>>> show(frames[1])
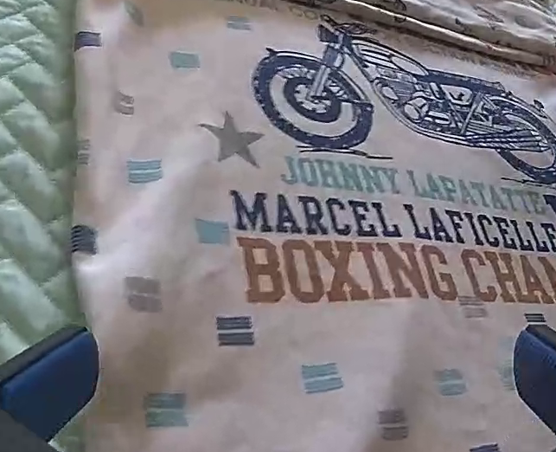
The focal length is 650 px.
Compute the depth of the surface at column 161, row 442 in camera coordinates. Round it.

~17 centimetres.

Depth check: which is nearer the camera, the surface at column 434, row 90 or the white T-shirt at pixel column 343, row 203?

The white T-shirt at pixel column 343, row 203.

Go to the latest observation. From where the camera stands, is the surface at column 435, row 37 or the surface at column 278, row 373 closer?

The surface at column 278, row 373.

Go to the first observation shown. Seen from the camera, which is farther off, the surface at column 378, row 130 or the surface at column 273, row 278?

The surface at column 378, row 130.

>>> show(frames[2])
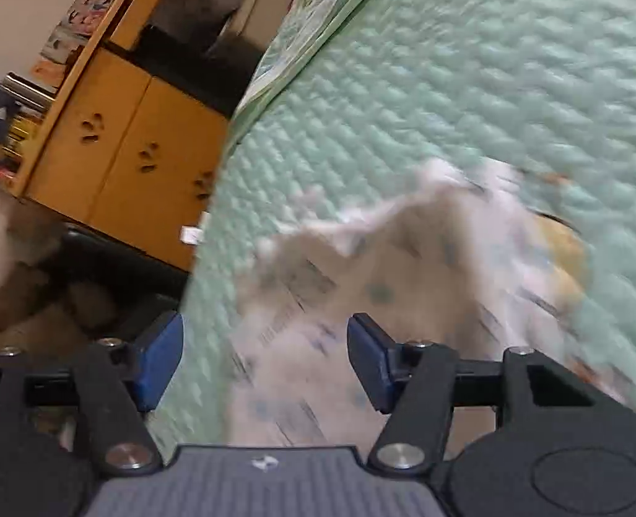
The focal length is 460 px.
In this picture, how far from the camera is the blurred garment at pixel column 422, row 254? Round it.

~21 centimetres.

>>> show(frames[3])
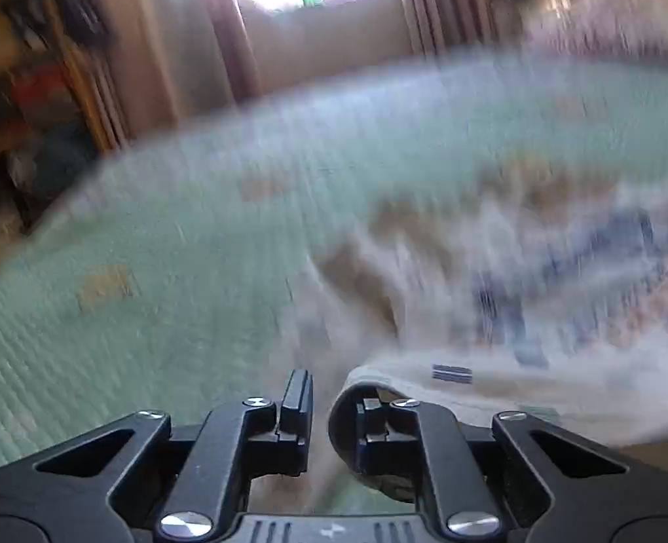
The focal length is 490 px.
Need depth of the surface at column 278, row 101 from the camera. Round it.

~157 centimetres.

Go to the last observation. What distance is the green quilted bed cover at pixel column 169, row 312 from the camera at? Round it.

~50 centimetres.

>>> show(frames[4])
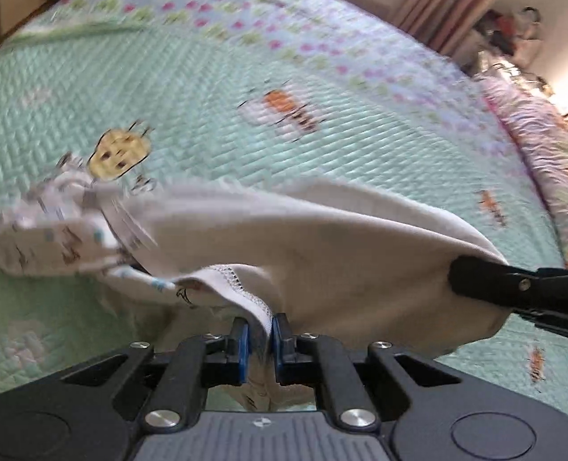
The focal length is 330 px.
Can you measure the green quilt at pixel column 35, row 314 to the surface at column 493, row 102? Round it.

~164 centimetres.

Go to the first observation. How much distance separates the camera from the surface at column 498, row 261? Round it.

~26 centimetres.

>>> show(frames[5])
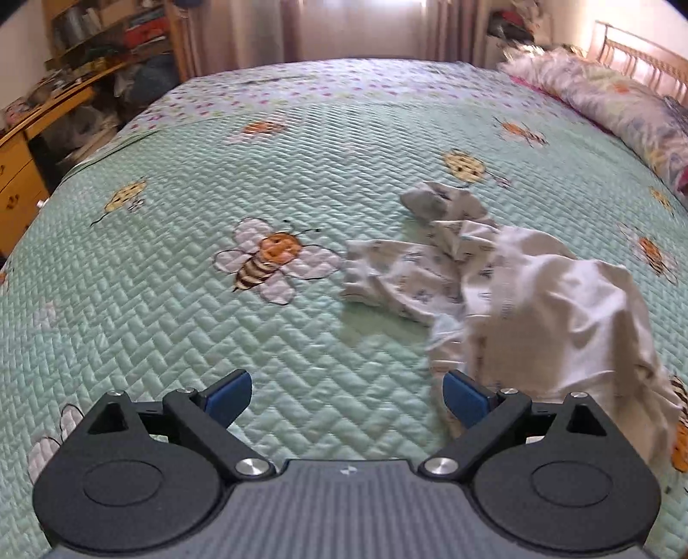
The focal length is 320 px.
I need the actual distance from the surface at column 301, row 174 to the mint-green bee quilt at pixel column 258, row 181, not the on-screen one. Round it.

~6 centimetres.

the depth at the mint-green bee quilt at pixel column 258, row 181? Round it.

~44 centimetres.

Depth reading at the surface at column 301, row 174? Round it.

~45 centimetres.

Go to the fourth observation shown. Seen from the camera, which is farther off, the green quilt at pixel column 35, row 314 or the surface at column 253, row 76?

The surface at column 253, row 76.

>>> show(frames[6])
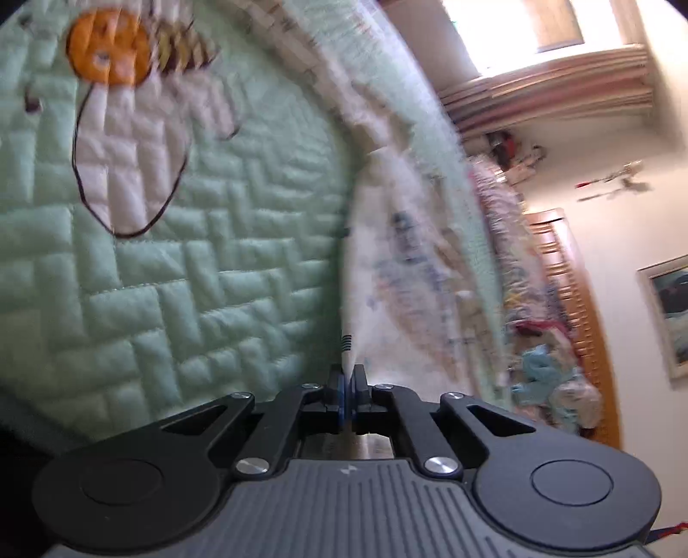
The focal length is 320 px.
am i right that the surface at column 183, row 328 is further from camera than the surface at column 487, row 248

No.

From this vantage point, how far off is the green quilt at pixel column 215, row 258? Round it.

~12 centimetres.

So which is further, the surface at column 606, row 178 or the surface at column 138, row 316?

The surface at column 606, row 178.

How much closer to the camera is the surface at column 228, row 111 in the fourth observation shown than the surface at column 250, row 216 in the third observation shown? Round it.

21 centimetres.

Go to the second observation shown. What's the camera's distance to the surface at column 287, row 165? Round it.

~40 centimetres.

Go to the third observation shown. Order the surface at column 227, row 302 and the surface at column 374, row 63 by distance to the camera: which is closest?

The surface at column 227, row 302.

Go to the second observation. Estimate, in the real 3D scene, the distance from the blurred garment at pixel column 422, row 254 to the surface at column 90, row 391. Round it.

~16 centimetres.

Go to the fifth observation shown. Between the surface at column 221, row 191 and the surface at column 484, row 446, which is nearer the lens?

The surface at column 484, row 446.

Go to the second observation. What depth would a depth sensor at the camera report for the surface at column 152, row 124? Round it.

~104 centimetres.

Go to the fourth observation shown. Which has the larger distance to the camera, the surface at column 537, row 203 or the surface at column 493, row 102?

The surface at column 493, row 102.

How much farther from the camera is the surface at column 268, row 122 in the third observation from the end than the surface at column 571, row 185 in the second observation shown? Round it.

31 centimetres.

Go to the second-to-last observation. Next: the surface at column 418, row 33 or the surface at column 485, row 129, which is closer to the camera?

The surface at column 485, row 129.

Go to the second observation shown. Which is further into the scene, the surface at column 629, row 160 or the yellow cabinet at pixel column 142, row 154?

The yellow cabinet at pixel column 142, row 154.

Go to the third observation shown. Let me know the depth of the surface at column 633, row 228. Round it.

~40 centimetres.

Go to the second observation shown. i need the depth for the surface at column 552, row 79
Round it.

~22 centimetres.

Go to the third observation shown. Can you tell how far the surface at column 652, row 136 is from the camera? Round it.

~60 centimetres.

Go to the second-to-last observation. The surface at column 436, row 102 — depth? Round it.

~69 centimetres.

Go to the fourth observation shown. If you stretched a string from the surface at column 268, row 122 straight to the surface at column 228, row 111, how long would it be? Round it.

~6 centimetres.

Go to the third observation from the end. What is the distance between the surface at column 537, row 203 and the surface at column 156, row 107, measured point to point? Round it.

~117 centimetres.

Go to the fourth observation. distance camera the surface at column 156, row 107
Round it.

~43 centimetres.

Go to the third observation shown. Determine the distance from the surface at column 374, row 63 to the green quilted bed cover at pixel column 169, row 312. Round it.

~220 centimetres.

